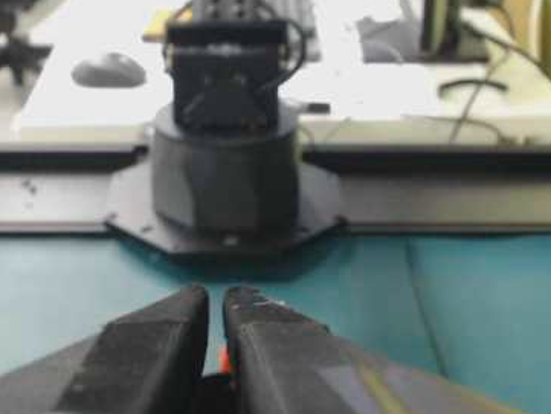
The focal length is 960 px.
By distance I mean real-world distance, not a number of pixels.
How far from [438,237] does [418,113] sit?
1.119ft

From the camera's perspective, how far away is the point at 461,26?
1.43m

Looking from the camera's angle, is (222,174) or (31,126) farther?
(31,126)

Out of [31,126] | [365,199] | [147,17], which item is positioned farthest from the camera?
[147,17]

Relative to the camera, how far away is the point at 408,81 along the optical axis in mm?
1244

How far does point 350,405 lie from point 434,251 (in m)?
0.74

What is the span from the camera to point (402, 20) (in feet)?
5.01

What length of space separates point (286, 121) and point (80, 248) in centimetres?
20.2

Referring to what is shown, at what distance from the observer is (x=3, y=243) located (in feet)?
2.62

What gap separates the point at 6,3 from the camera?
9.145 feet

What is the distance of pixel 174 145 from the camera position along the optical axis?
0.73 meters

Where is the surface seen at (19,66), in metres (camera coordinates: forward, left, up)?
(2.731, 0.723, 0.396)

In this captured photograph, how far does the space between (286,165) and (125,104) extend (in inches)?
17.65

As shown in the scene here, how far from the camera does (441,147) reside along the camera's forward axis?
973mm

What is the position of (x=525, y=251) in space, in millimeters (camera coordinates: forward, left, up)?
(806, -210, -37)

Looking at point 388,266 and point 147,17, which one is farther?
point 147,17

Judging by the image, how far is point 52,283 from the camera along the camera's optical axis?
2.426ft

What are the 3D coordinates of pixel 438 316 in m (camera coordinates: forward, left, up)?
(0.705, -0.120, -0.081)

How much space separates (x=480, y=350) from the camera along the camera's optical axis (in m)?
0.67

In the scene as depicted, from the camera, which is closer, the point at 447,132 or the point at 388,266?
the point at 388,266

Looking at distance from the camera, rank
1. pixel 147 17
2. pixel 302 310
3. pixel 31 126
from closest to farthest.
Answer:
1. pixel 302 310
2. pixel 31 126
3. pixel 147 17

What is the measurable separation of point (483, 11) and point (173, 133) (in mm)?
986

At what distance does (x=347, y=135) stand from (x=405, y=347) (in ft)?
1.58
